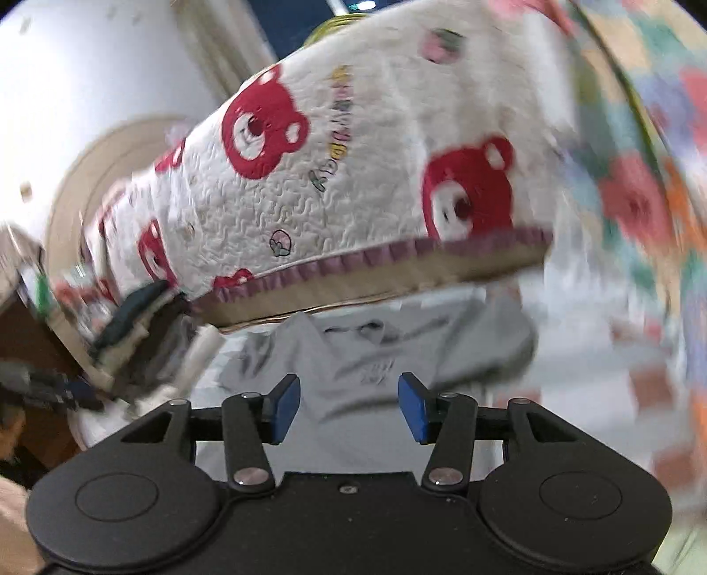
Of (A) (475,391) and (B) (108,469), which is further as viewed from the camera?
(A) (475,391)

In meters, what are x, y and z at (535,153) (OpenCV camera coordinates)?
(0.324, -0.264, 0.453)

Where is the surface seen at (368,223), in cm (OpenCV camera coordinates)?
(4.4, -16.8, 65.0)

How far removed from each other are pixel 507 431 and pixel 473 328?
0.418 m

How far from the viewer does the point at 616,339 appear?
35.8 centimetres

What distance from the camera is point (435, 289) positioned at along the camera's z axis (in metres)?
0.676

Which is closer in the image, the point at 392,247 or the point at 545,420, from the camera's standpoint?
the point at 545,420

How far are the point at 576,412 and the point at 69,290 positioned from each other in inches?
57.79

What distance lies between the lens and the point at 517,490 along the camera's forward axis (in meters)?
0.049

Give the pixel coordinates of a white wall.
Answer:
(89, 67)

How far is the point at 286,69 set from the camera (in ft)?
1.767

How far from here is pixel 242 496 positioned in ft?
0.168

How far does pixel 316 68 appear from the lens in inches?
20.27

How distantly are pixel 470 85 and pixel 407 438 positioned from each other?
1.837 ft

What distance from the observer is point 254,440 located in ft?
0.231

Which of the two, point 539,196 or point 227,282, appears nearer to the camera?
point 539,196

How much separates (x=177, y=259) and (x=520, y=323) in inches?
35.33

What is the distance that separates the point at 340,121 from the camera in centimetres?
55.1
